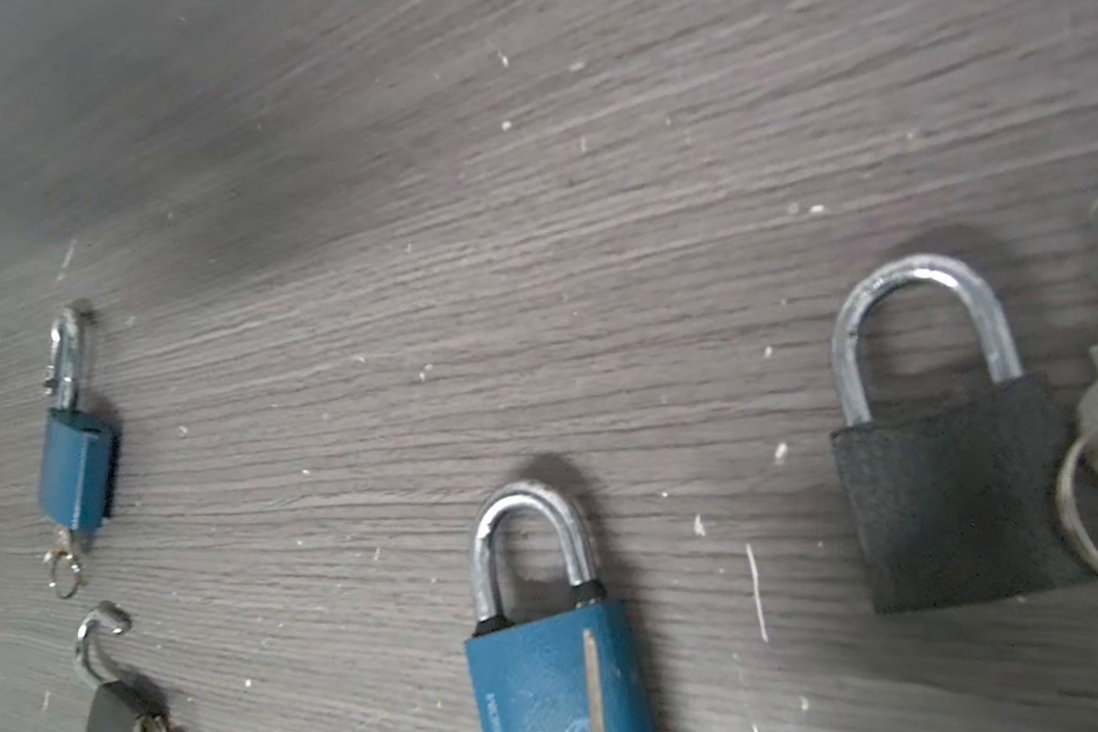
If I want to set a napkin beside the shackle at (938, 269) on the side away from the blue padlock at (528, 663), which side of the shackle is that in the image, right or left?
right

In the camera view, does sliding the shackle away from the blue padlock at (528, 663) mean moving it left or right?
right

When handing tools across in bottom-to-top image order, which of the blue padlock at (528, 663) or the shackle passes over last?
the shackle

Is the pixel column number of the black padlock at (944, 477) higher than that of the image's centre column?
yes

If the image were displayed upside down on a monitor, which of the blue padlock at (528, 663) or the shackle would a viewer see further down the screen?
the shackle

